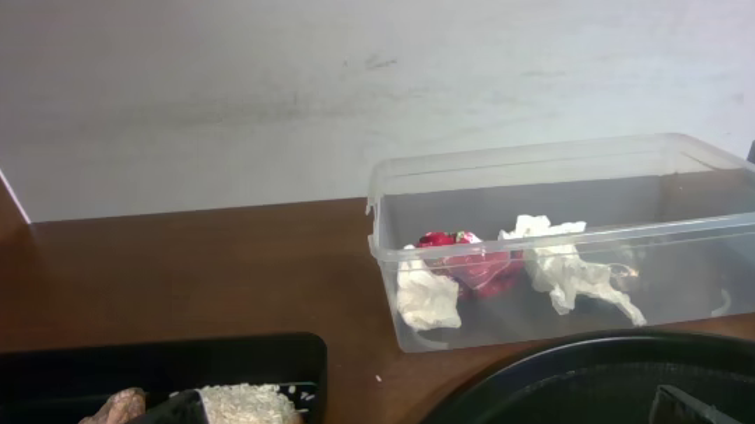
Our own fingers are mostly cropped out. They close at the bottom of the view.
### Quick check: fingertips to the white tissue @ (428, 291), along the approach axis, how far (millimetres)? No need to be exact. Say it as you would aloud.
One hundred ninety-nine millimetres

